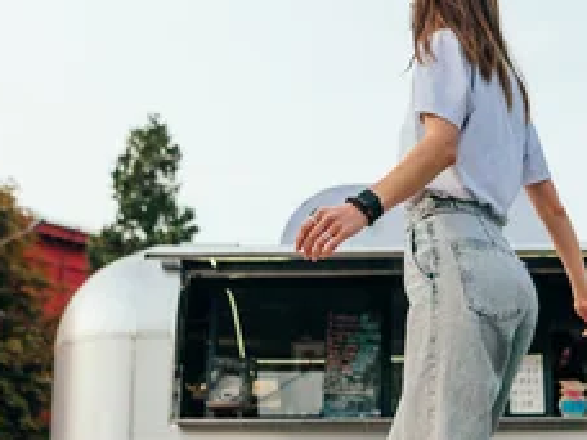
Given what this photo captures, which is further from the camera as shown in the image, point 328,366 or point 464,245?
point 328,366

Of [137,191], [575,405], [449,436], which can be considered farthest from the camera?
[137,191]

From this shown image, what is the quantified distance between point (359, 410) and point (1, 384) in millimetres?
21876

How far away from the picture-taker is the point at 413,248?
325 cm

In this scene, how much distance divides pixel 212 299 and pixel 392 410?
70.0 inches

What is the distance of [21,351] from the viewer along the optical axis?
2986 centimetres

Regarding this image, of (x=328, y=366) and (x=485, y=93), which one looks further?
(x=328, y=366)

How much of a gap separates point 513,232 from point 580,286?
5233 mm

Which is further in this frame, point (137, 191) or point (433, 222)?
point (137, 191)

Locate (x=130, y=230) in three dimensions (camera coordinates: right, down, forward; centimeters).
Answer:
(-505, 35, 3678)

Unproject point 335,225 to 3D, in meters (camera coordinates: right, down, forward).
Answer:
(0.11, 0.01, 2.92)

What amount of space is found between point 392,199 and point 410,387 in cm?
52

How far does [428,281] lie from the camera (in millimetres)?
3164

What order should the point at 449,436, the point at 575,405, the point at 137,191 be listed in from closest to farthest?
1. the point at 449,436
2. the point at 575,405
3. the point at 137,191

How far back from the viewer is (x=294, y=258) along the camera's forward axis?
9.23 m

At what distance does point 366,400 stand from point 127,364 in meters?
1.90

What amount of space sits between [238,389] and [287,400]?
0.40 meters

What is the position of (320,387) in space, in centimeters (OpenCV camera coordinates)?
(22, 133, 919)

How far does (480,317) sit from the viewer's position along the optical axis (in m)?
3.08

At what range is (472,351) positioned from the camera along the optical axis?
10.0 ft

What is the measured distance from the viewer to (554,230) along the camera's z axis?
374cm

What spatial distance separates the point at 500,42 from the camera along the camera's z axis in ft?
11.3

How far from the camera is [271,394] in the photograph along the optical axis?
9.23 m
